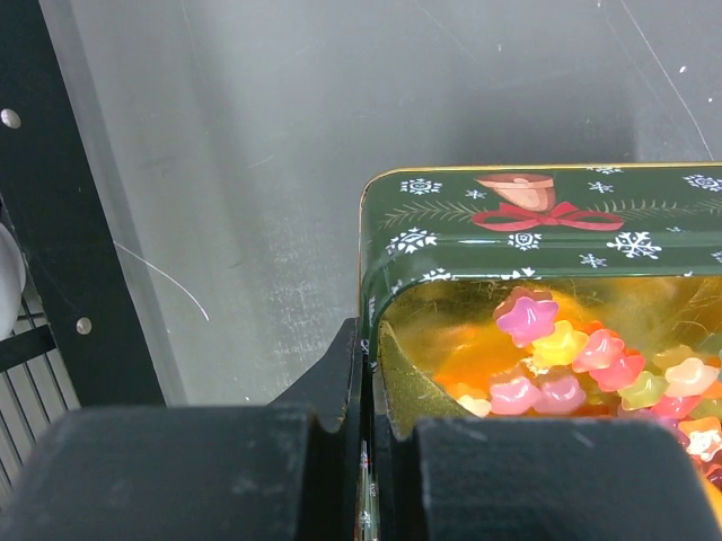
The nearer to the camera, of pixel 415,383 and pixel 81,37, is pixel 415,383.
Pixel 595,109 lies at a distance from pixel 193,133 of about 21.1 cm.
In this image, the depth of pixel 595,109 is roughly 21.9 cm.
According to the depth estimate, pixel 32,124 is 19.6 cm from the camera.
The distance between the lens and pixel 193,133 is 24.0 cm.
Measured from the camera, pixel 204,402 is 28.2 cm away.
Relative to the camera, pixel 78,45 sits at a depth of 23.4 cm.
